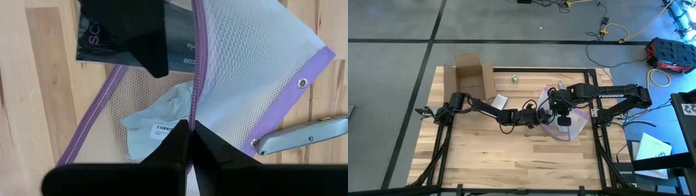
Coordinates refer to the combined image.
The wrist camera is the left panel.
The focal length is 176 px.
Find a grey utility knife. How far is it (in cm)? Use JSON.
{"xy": [302, 136], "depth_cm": 25.1}
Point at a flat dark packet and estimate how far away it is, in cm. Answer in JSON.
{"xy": [180, 48], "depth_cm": 23.4}
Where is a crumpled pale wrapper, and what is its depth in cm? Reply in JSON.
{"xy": [157, 128], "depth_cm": 24.1}
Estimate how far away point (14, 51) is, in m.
0.24
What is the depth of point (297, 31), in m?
0.24
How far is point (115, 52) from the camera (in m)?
0.23
